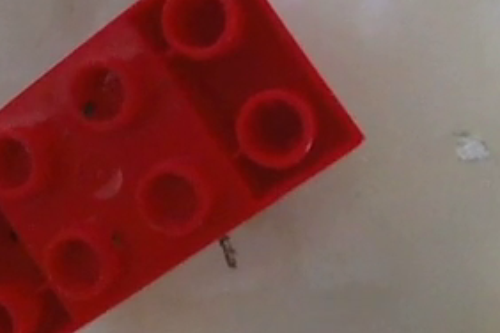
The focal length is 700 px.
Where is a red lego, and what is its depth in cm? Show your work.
Position in the image: (123, 172)
Opposite edges: (48, 71), (183, 261)
Apparent span = √((183 - 48)² + (261 - 71)²) = 233 px
Real span ≈ 3.1 cm
Depth = focal length · real span / apparent span = 700 · 3.1 / 233 = 9.3 cm
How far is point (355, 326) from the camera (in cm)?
10.7
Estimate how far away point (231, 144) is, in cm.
8.9
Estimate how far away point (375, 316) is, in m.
0.107
